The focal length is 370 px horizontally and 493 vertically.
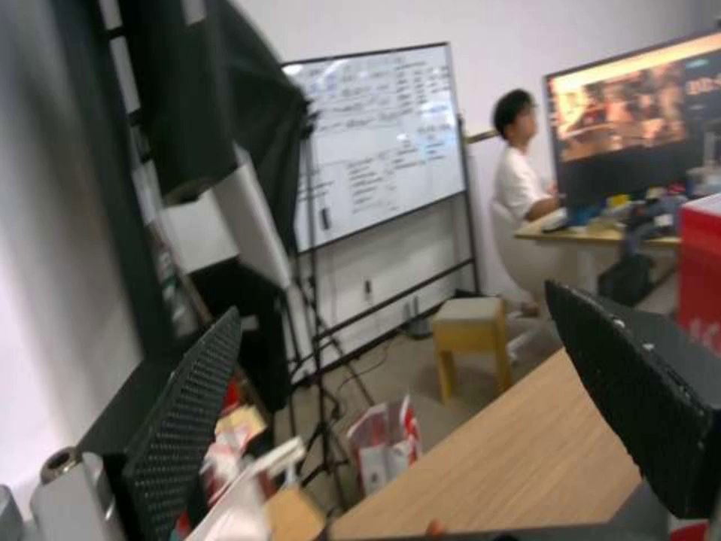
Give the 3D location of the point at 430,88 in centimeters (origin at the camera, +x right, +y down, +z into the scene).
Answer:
(51.4, -100.0, 268.5)

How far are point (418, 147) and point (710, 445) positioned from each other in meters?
2.731

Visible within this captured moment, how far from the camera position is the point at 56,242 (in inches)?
18.19

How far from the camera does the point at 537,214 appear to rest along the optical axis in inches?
76.81

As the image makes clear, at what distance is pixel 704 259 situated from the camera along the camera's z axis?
0.952 feet

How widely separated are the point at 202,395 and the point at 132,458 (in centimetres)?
2.4

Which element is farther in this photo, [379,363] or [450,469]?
[379,363]

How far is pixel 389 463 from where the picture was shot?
1531 millimetres

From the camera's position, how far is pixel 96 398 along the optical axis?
47.9 cm

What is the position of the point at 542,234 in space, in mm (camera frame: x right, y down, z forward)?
(737, -110, 1488)

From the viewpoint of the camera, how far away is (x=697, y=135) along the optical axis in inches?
48.25

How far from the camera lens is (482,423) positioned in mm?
639

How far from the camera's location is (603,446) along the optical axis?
53.1 cm

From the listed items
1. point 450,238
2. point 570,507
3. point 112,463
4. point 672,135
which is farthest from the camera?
point 450,238

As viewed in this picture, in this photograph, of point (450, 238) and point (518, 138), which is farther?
point (450, 238)

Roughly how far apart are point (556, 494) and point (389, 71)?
236.4 cm

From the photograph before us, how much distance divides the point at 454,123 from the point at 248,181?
7.480 ft

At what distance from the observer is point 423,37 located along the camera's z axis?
2718 millimetres

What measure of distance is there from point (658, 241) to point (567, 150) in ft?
1.204

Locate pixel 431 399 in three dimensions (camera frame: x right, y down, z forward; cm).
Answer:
(42.0, 57.5, 217.4)

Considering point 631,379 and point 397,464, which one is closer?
point 631,379

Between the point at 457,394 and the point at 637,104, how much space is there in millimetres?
1384

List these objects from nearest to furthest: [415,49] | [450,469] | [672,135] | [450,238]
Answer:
[450,469] < [672,135] < [415,49] < [450,238]
